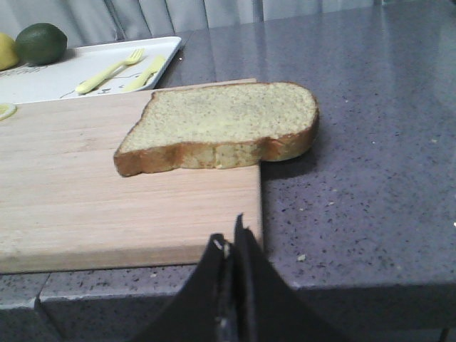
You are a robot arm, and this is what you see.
Prompt: Say the move that gets the fingers lined up with the plain brown-crusted bread slice. A rough figure will do.
Response: left by 7 millimetres; up by 6 millimetres

Prompt: Along the approach direction, how far is the plain brown-crusted bread slice past the fingertips?
(A) 146 millimetres
(B) 104 millimetres
Response: A

